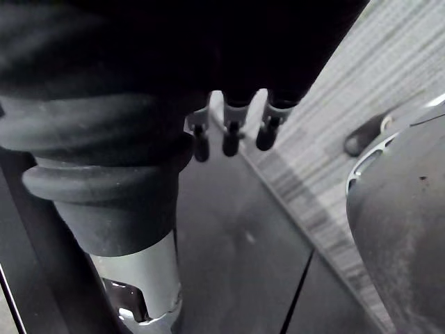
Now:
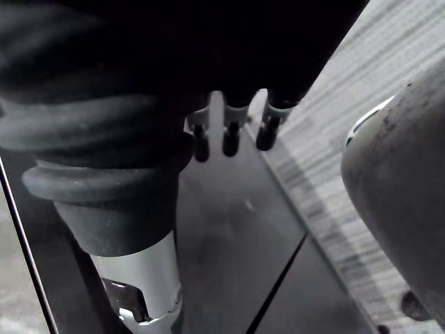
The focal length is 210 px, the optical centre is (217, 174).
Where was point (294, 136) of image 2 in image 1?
[289, 147]
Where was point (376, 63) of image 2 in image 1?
[360, 69]
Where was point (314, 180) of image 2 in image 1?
[314, 189]
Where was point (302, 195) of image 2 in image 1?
[304, 205]
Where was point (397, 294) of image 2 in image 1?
hidden
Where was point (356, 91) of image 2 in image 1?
[344, 98]
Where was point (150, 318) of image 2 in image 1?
on the gripper
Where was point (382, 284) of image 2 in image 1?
hidden
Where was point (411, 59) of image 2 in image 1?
[395, 61]
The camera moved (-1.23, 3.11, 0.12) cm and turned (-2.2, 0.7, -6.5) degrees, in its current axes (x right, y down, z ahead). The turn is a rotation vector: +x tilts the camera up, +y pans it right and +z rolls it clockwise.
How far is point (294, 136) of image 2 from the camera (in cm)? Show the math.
Match in image 1: (289, 147)
Lens distortion: small
Corrected for the turn = (289, 147) rotated by (2.2, -0.7, 6.5) degrees = (290, 147)
Parallax in y = 147 − 136 = 11 px
Pixels from centre = 147 − 174 = -27 px
Depth = (focal length × move down − pixels from centre × move ahead) / parallax = (210 × 3.11 − (-27) × 0.12) / 11 = (653.1 − (-3.24)) / 11 = 656.34 / 11 = 59.7 cm
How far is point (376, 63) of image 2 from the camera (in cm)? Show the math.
Match in image 1: (360, 69)
Lens distortion: small
Corrected for the turn = (360, 69) rotated by (2.2, -0.7, 6.5) degrees = (370, 77)
Parallax in y = 77 − 63 = 14 px
Pixels from centre = 77 − 174 = -97 px
Depth = (focal length × move down − pixels from centre × move ahead) / parallax = (210 × 3.11 − (-97) × 0.12) / 14 = (653.1 − (-11.64)) / 14 = 664.74 / 14 = 47.5 cm
